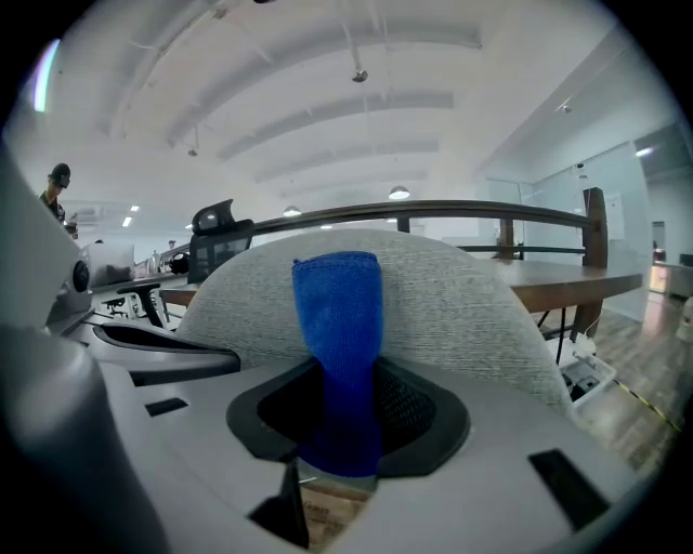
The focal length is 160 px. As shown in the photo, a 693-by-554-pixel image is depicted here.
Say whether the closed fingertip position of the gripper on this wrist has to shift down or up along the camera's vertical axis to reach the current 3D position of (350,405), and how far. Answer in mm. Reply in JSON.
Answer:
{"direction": "down", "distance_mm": 27}

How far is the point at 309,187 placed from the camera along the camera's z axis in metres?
4.835

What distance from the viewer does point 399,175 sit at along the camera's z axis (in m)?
4.293

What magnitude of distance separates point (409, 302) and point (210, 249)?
3.437 feet

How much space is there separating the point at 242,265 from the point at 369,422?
0.158m

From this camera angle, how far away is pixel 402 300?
3.93 inches

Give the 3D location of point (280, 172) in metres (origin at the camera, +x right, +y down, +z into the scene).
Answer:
(-1.950, -2.958, 4.051)

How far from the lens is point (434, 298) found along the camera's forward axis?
3.50 inches

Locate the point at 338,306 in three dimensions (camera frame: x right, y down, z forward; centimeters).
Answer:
(-0.6, 1.8, 9.2)

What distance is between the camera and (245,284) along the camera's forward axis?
12.2cm

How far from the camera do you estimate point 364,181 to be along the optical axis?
458.2cm

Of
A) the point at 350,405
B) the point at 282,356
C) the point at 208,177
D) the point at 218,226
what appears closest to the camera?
the point at 350,405

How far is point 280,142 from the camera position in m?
2.971

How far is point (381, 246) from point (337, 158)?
4.792 meters

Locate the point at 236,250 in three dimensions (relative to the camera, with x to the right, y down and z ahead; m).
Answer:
(-0.561, -0.125, 0.720)

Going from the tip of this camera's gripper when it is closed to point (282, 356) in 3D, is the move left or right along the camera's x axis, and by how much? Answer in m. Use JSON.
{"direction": "left", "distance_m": 0.044}

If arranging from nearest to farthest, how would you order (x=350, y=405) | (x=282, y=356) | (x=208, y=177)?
(x=350, y=405), (x=282, y=356), (x=208, y=177)

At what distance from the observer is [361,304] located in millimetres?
93

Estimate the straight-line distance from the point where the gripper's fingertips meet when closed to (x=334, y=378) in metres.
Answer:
0.022

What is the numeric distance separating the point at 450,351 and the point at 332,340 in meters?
0.068

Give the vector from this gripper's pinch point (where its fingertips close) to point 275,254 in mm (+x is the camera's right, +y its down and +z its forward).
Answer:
(-52, -70, 19)

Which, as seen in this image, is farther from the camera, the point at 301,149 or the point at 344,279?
the point at 301,149

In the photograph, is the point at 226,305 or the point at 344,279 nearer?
the point at 344,279

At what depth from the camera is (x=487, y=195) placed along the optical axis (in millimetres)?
2432

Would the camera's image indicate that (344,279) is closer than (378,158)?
Yes

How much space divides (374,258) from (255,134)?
4.390 meters

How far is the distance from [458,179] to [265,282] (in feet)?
13.012
